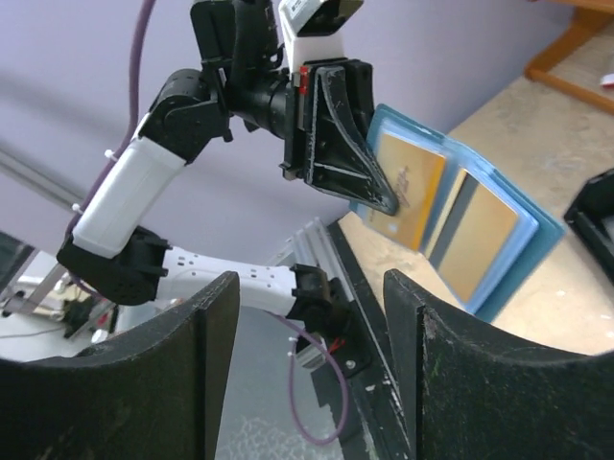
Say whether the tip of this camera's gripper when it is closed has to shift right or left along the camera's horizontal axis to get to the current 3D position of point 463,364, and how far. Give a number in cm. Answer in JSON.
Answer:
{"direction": "right", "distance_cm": 2.8}

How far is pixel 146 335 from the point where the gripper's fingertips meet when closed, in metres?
0.08

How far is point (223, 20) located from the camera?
0.31 m

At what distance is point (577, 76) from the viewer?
2.118 ft

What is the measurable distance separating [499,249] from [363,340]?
435 mm

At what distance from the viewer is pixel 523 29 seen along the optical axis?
68.9 cm

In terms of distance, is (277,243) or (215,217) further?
(277,243)

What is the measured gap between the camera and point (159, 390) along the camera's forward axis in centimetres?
6.9

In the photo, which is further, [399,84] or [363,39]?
[399,84]

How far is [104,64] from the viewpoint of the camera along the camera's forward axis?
0.59 metres

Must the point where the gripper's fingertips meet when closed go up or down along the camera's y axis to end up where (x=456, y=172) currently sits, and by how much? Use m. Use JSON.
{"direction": "up", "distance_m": 0.056}

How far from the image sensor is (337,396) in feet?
1.98

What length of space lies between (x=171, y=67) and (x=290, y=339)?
1.730ft

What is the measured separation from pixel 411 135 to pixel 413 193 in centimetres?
4.3

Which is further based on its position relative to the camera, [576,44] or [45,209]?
[45,209]

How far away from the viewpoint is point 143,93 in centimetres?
63.0

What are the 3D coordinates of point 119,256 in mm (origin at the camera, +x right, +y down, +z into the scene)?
(-244, 27, 472)

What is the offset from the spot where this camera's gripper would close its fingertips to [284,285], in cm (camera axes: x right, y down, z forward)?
(-4.2, 5.9, 41.8)

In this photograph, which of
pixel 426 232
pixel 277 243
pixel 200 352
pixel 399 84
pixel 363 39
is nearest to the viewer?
pixel 200 352

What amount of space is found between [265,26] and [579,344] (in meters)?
0.49

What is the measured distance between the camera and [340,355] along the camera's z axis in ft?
2.10

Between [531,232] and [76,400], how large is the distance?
221 mm

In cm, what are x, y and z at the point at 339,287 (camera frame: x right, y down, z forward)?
(5.0, 10.1, 73.7)

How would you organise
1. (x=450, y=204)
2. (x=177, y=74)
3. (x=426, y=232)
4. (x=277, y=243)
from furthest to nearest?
(x=277, y=243), (x=177, y=74), (x=426, y=232), (x=450, y=204)

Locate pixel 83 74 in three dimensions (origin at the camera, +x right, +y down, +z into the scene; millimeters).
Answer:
(-364, -255, 590)

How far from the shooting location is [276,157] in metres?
0.77

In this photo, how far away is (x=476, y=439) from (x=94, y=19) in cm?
69.2
